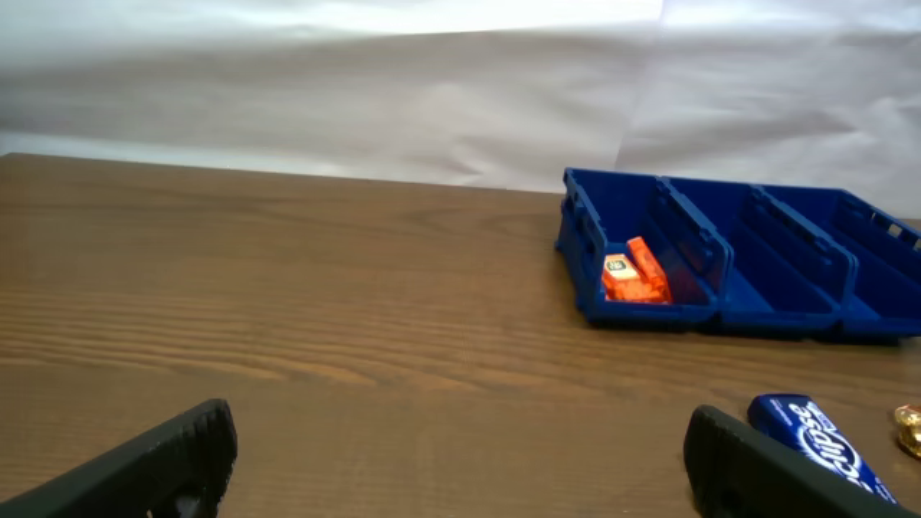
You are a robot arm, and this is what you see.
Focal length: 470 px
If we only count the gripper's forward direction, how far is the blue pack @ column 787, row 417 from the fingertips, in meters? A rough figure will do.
Around 0.16 meters to go.
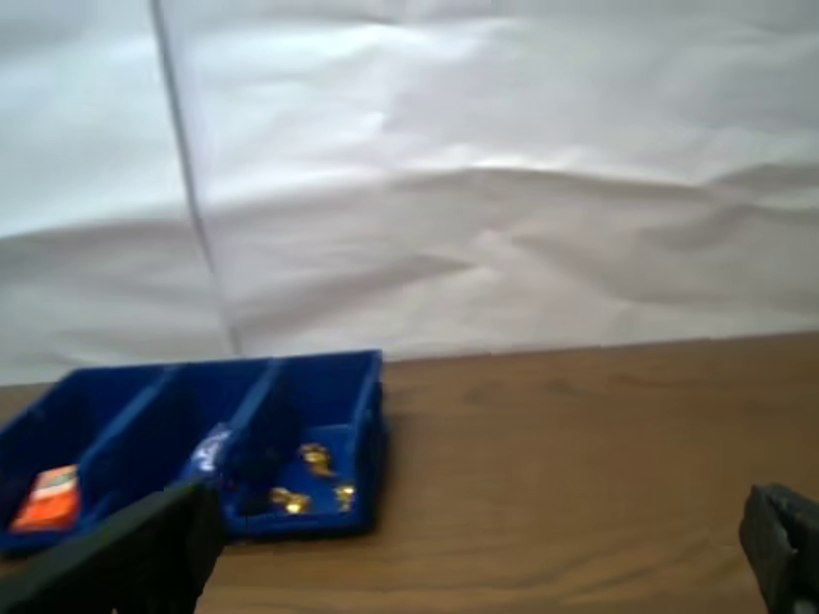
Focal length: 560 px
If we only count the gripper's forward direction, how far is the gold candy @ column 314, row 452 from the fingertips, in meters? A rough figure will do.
Around 0.30 meters to go.
